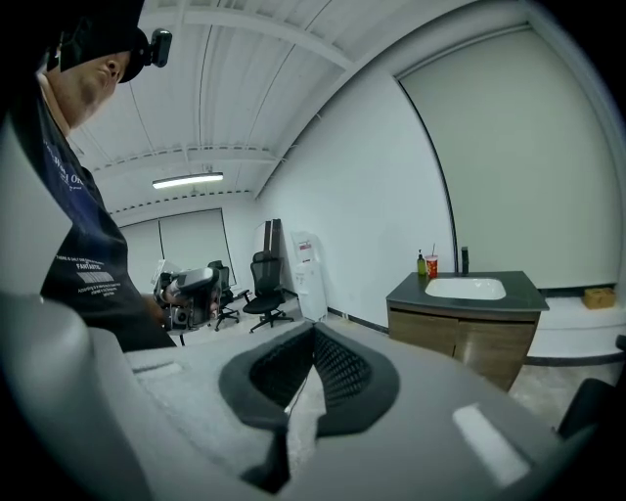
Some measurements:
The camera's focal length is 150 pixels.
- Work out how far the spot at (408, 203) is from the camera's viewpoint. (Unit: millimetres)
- It's about 1013 millimetres away.
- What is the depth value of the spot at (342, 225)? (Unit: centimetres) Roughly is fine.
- I'd estimate 162 centimetres.
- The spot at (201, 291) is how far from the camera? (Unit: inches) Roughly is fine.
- 9 inches.
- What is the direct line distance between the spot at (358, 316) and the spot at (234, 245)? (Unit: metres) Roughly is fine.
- Somewhere around 3.41 metres.
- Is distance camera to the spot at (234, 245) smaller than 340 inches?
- yes
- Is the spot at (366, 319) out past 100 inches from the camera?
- no
